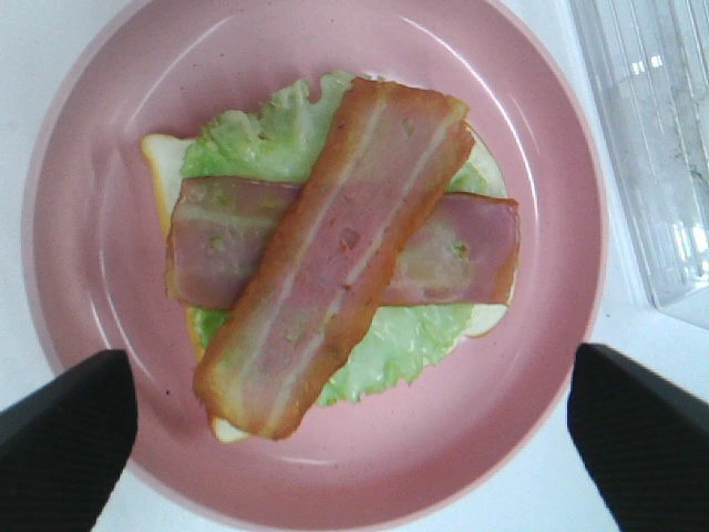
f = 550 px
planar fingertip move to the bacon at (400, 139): Right: 0.018 m, up: 0.039 m
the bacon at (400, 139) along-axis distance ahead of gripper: 0.084 m
